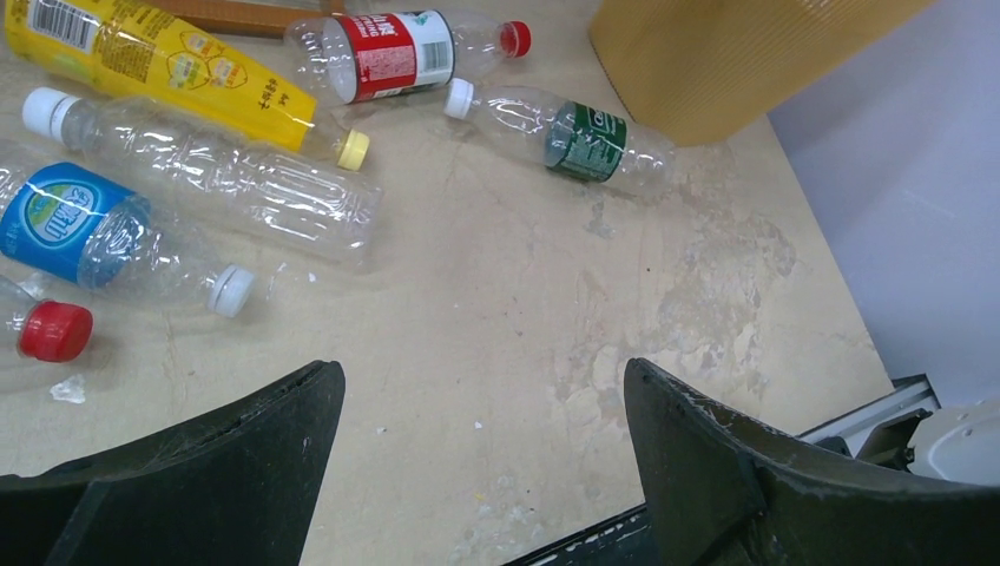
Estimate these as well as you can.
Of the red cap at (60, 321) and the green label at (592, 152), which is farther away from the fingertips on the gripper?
the green label
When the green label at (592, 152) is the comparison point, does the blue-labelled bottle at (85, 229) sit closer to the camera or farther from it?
closer
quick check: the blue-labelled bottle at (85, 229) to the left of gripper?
yes
